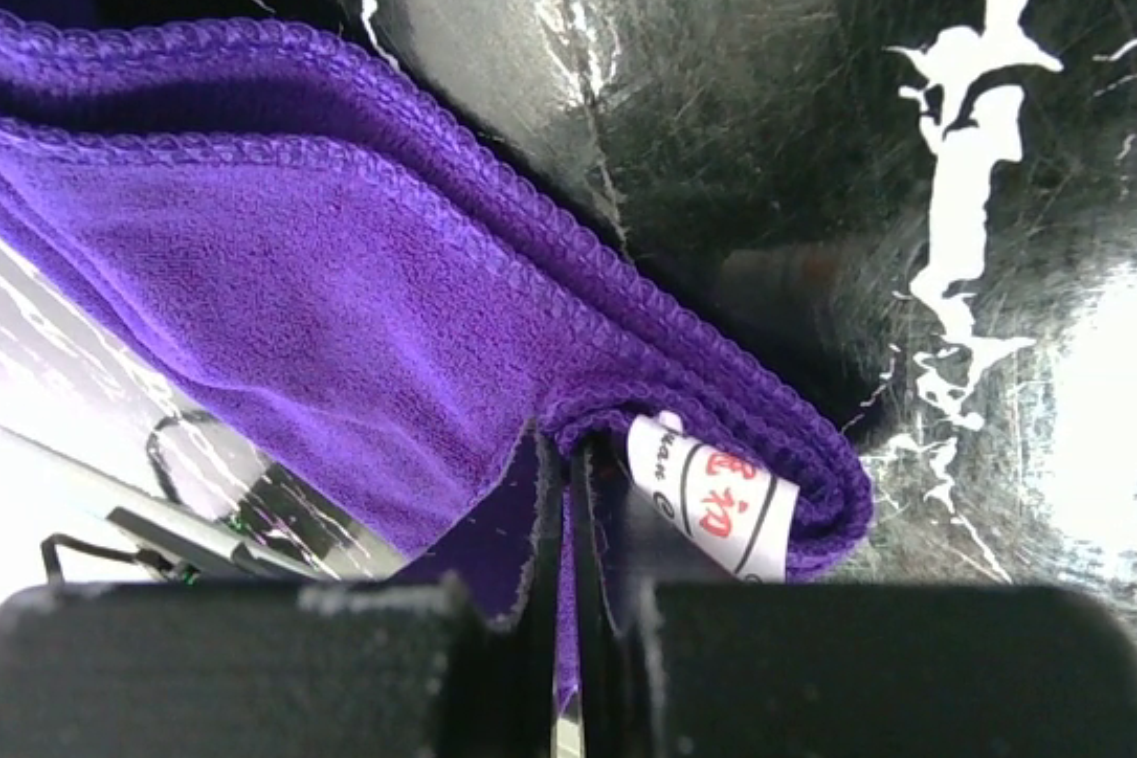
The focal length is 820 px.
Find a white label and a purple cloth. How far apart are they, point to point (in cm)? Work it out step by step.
White label: at (729, 505), depth ≈ 11.0 cm
Purple cloth: at (246, 193), depth ≈ 12.1 cm
Gap in the image plane ≈ 8.2 cm
Depth gap = 12.1 − 11.0 = 1.1 cm
Distance = √(gap in the image plane² + depth gap²) = √(8.2² + 1.1²) = 8.3 cm
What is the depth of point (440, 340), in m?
0.139
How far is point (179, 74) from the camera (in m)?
0.108
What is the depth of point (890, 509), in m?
0.128
